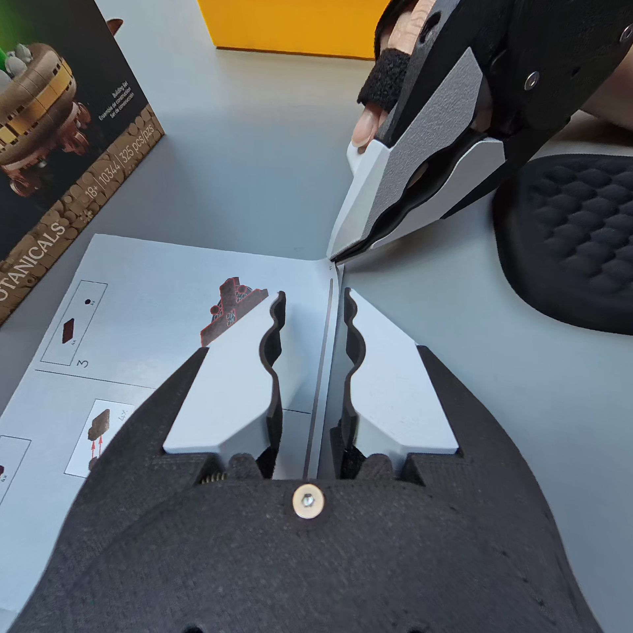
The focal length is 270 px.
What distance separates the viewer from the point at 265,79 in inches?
9.79

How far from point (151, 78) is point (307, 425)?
0.341 metres

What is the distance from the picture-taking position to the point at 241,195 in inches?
7.90

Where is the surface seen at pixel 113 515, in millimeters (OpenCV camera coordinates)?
(-40, 39, 52)

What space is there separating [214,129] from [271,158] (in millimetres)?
61

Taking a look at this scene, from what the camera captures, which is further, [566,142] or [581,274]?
[566,142]

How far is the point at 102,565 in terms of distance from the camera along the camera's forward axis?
0.140ft

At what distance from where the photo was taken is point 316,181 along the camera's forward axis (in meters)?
0.204

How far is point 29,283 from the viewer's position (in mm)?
172

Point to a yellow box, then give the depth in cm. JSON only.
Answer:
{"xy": [291, 27], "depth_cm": 24.1}

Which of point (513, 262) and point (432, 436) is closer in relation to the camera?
point (432, 436)

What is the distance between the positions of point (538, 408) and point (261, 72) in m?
0.348

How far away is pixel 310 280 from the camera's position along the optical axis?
17.5 centimetres

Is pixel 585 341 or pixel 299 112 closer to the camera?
pixel 585 341

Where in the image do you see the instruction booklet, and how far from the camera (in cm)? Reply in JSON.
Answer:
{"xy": [165, 308], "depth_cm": 16.9}

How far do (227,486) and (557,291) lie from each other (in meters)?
0.190

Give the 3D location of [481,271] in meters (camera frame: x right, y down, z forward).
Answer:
(0.109, -0.030, 0.175)

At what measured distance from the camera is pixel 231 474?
2.26 inches

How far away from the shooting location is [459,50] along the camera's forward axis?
9.7 centimetres
